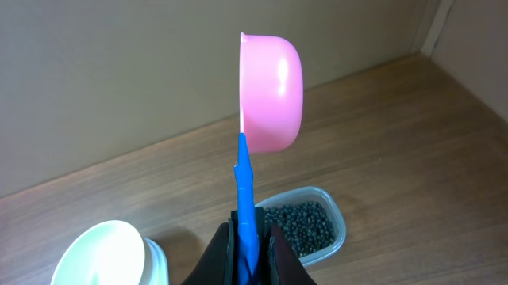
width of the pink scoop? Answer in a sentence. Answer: That'd be about 3.4cm.
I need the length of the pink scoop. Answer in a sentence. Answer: It's about 6.6cm long.
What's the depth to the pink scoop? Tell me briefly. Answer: Roughly 13.7cm from the viewpoint.
